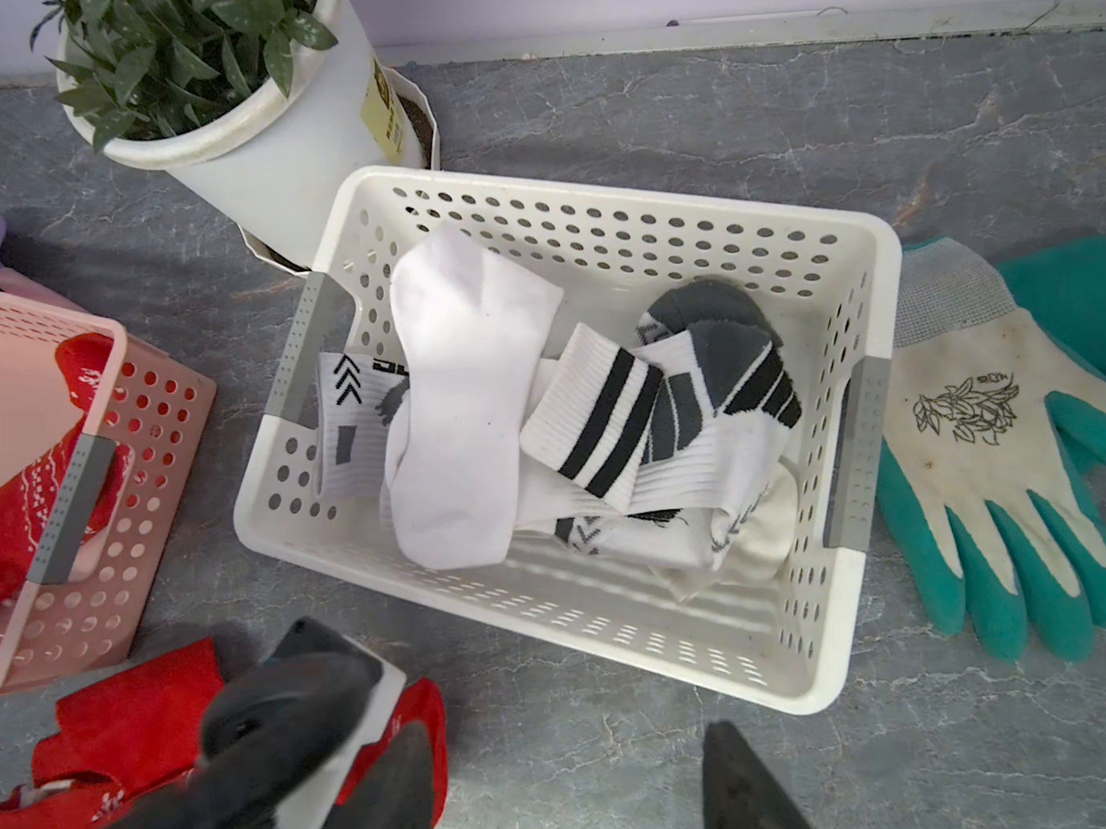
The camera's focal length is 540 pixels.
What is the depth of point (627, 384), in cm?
27.1
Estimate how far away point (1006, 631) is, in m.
0.256
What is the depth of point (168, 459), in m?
0.367
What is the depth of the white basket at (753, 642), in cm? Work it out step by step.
Actual span ≈ 29.5 cm
Edge pixels: (299, 307), (874, 477)
Apparent span = √((874 − 299)² + (477 − 307)²) = 600 px
Distance = focal length × actual span / apparent span = 540 × 29.5 / 600 = 26.6 cm
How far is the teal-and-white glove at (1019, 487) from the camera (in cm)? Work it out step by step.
Actual span ≈ 15.2 cm
Edge pixels: (1000, 655), (1038, 327)
Apparent span = √((1038 − 1000)² + (655 − 327)²) = 330 px
Distance = focal length × actual span / apparent span = 540 × 15.2 / 330 = 24.9 cm
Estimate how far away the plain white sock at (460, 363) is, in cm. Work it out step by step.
Actual span ≈ 16.2 cm
Edge pixels: (419, 563), (485, 248)
Apparent span = √((485 − 419)² + (563 − 248)²) = 322 px
Distance = focal length × actual span / apparent span = 540 × 16.2 / 322 = 27.2 cm
